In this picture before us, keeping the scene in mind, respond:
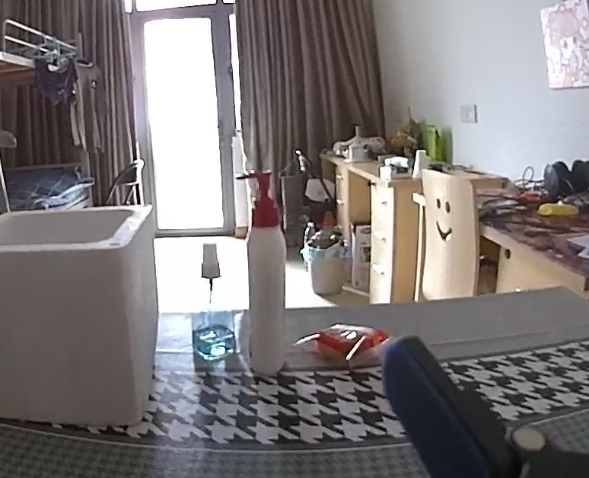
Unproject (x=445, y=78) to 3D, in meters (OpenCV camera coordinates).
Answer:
(0.900, -0.880, 2.473)

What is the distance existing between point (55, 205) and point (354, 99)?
8.290 feet

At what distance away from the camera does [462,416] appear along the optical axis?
8.3 cm

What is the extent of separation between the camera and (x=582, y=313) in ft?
1.792

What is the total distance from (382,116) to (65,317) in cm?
377.0

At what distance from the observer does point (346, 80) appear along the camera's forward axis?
3768 millimetres

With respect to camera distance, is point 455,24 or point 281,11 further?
point 281,11

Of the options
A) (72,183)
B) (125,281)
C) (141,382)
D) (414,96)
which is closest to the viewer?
(125,281)

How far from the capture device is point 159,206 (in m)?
3.996

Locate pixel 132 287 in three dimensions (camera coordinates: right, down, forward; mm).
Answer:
(-122, 38, 338)

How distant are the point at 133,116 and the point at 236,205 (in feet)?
3.847

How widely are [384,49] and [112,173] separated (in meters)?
2.492

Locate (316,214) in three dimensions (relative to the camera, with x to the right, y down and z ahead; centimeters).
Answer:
(16.5, -17.7, 340.3)

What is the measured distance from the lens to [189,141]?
153.76 inches

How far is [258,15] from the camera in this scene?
3572 millimetres

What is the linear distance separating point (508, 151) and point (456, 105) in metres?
0.606

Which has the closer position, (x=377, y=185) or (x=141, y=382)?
(x=141, y=382)

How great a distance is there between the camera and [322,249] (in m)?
2.700

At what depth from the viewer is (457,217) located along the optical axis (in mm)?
1178

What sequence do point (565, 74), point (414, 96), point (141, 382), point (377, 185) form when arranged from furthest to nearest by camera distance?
point (414, 96) > point (377, 185) > point (565, 74) > point (141, 382)

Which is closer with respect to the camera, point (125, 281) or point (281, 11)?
point (125, 281)

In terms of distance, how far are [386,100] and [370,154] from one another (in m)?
0.928

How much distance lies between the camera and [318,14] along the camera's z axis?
3.613 metres
